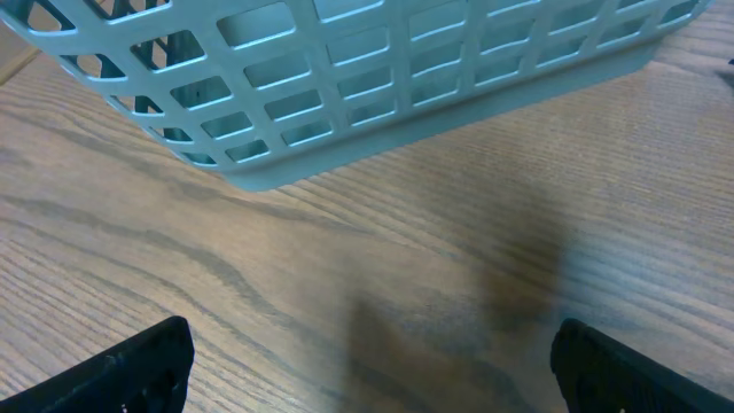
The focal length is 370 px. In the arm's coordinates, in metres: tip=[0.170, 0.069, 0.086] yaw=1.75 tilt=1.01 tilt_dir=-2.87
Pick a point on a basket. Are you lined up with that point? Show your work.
Basket: at (279, 87)
Spot straight below the gripper: (397, 382)
Gap right in the image ≈ -0.039 m
Gap up in the image ≈ 0.108 m
Image right, in the arm's axes = (cos(yaw), sin(yaw)) = (cos(1.75), sin(1.75)) = (-0.178, 0.984)
Image up, in the arm's axes = (-sin(yaw), cos(yaw)) = (-0.984, -0.178)
Move = gap right × image right + gap up × image up = -0.039 × (-0.178, 0.984) + 0.108 × (-0.984, -0.178) = (-0.099, -0.058) m
Goal = tip + move = (0.170, 0.069) + (-0.099, -0.058) = (0.071, 0.011) m
Length of the move = √((-0.099)² + (-0.058)²) = 0.115 m
Lined up (within 0.02 m)? 0.115 ≥ 0.02, so no
